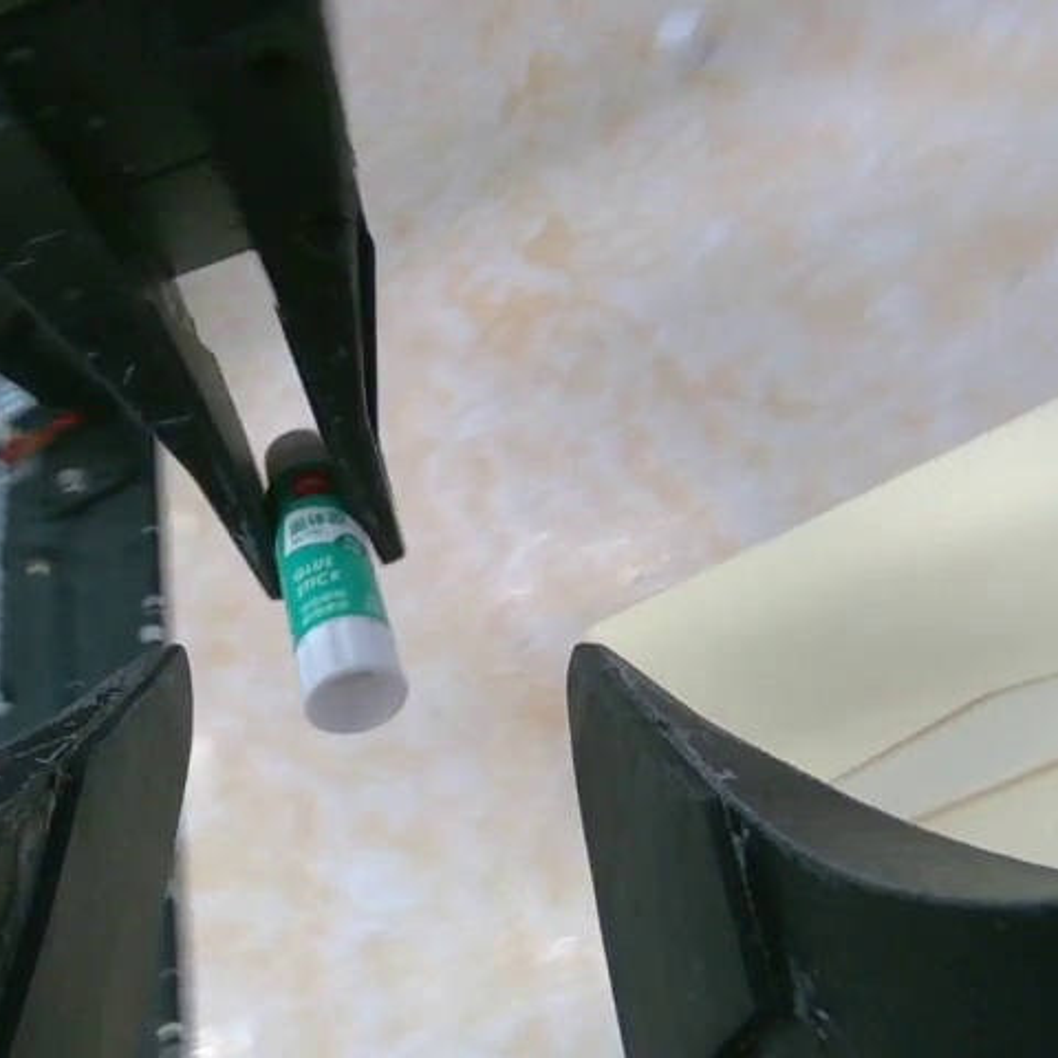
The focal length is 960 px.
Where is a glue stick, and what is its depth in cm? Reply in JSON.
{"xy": [338, 627], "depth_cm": 17.4}
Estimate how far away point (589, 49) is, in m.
0.513
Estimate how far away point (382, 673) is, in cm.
17.0
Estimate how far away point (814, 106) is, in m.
0.428
